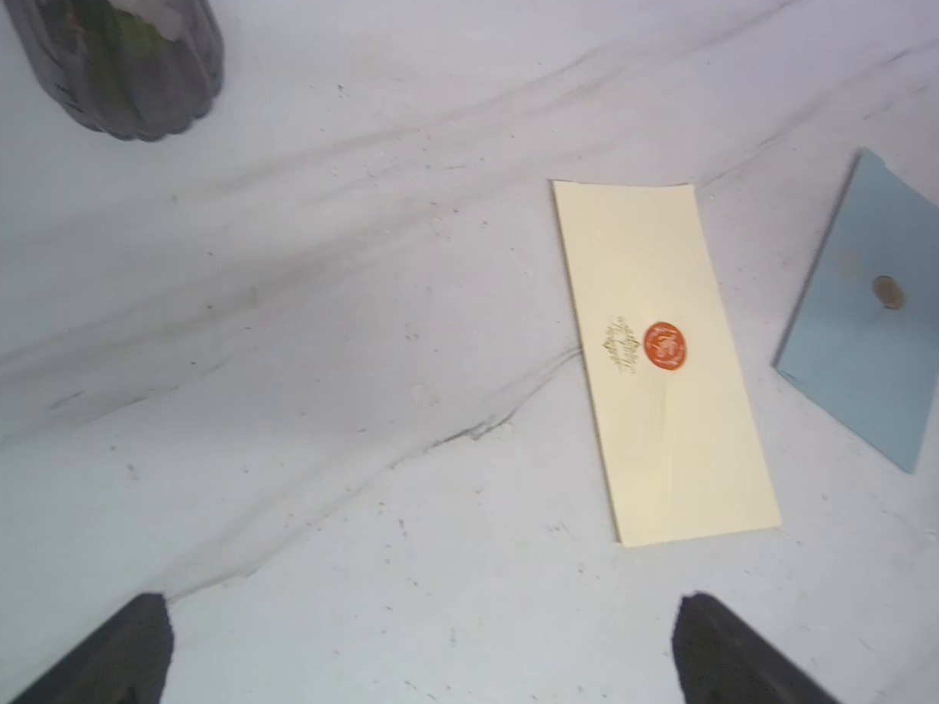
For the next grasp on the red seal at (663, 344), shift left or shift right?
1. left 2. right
2
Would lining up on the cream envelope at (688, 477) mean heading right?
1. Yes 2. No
1
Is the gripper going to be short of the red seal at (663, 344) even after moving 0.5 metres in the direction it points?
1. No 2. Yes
1
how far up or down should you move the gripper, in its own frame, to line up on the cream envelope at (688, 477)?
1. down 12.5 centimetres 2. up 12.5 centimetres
1
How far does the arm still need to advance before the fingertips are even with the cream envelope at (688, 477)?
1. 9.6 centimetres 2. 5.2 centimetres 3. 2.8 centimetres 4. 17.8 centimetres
4
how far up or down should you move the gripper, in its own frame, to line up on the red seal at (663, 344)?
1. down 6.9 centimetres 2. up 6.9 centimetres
1
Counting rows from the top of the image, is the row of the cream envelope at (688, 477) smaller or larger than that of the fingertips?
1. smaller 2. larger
1
